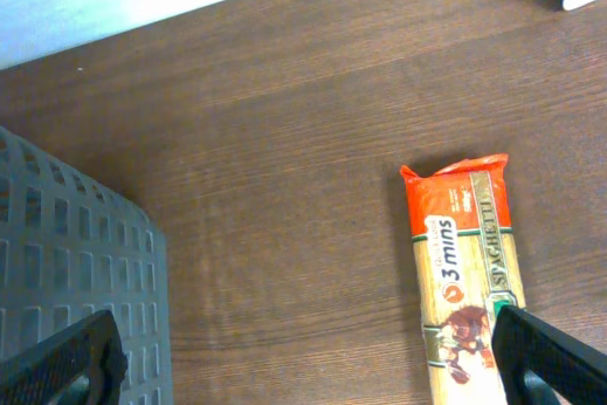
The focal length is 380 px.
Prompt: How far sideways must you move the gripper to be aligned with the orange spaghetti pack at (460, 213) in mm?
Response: 130 mm to the right

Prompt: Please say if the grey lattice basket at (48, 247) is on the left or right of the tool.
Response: left

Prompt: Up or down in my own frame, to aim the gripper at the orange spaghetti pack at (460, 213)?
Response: down

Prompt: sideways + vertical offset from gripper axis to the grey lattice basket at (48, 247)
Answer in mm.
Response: 158 mm to the left, then 58 mm down

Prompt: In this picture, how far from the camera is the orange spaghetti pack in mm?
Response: 324 mm

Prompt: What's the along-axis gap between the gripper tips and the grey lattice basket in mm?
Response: 121 mm

